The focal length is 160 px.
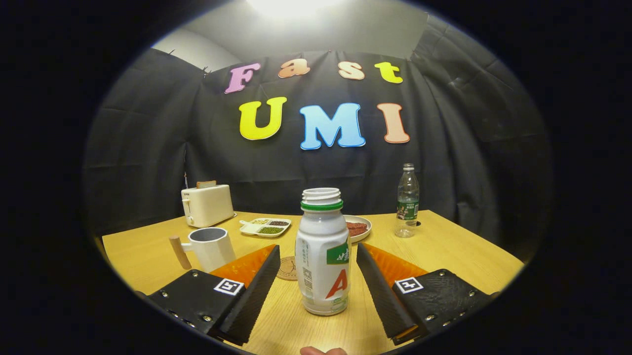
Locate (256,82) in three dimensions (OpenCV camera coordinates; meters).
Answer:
(-0.386, -0.730, 0.765)

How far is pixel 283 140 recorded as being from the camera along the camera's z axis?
2.528 feet

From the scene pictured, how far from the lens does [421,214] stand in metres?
0.554

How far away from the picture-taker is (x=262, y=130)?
2.552 ft

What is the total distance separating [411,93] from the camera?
682 mm

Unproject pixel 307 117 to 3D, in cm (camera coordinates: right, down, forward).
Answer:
(-5.2, -38.1, 75.0)

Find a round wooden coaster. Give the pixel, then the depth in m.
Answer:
(288,268), 0.250 m

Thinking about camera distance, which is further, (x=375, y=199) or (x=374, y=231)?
(x=375, y=199)

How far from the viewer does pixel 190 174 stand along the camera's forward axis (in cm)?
81.4

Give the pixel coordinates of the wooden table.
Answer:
(459, 256)

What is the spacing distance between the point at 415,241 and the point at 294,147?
0.680 metres

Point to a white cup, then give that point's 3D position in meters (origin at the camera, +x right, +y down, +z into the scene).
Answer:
(211, 246), at (-0.163, 0.110, 0.190)

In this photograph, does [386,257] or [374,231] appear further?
[374,231]

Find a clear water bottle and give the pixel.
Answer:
[407,201]

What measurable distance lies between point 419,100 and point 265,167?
970 millimetres

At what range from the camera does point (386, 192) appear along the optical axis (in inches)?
28.98

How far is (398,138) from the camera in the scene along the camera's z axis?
71.3 cm

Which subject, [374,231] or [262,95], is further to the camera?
[262,95]

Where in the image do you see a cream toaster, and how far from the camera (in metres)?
[206,204], 0.503 metres

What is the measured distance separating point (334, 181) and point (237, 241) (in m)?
0.520

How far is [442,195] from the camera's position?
69.1 centimetres

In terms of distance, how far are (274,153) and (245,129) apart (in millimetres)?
247

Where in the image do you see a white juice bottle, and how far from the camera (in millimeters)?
(323, 256), 115 millimeters
